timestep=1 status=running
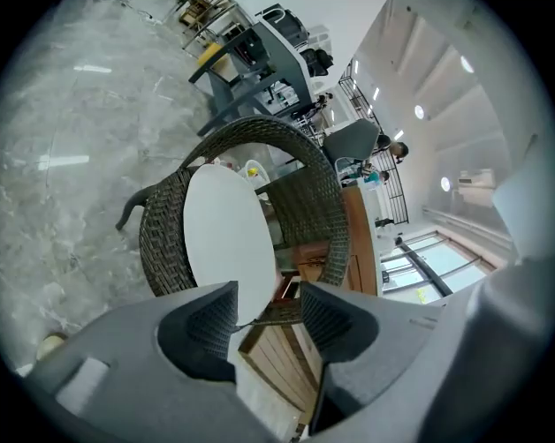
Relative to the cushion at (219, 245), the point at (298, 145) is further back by 10.4 centimeters.
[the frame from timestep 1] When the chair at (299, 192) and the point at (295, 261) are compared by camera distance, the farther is the point at (295, 261).
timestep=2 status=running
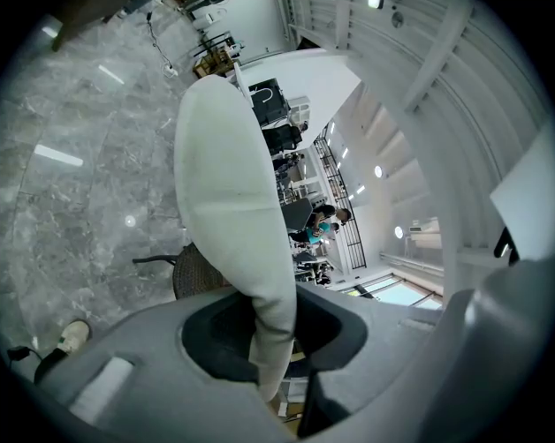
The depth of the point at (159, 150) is 87.3 centimeters.
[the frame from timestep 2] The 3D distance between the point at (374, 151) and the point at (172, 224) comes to 834.1 centimeters.
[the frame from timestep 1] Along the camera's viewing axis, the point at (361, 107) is 452.6 centimeters out.
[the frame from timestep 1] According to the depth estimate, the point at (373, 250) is 51.2 centimeters from the camera.
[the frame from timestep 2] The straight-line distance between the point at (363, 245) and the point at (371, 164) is 411.7 centimeters.
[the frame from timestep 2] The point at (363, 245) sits 582.4 centimeters from the camera.
